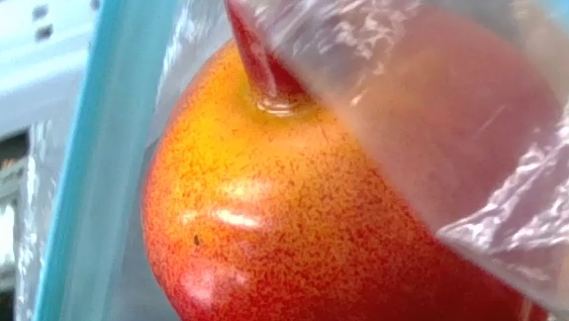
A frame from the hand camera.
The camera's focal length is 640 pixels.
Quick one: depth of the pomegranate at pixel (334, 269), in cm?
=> about 8.4 cm
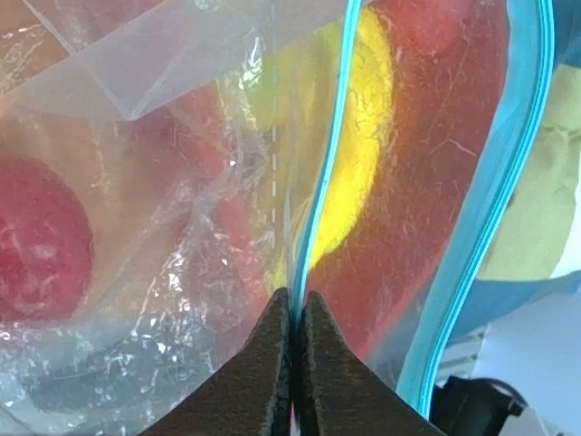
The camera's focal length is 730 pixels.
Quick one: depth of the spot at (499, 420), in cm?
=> about 58.7 cm
